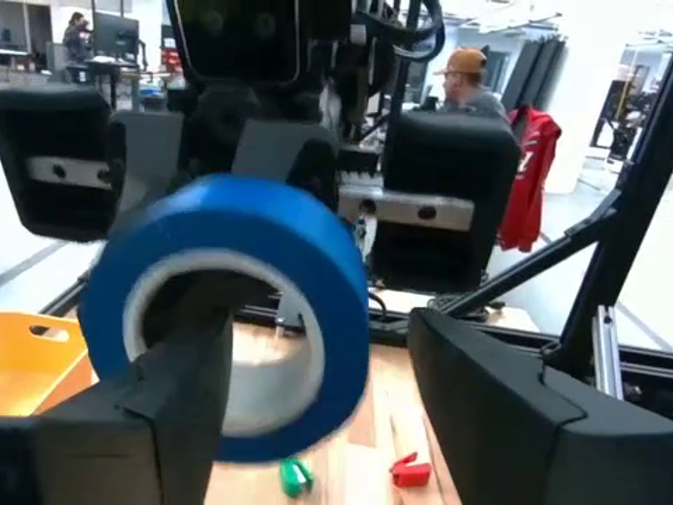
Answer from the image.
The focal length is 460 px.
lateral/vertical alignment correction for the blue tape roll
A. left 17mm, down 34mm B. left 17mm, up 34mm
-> B
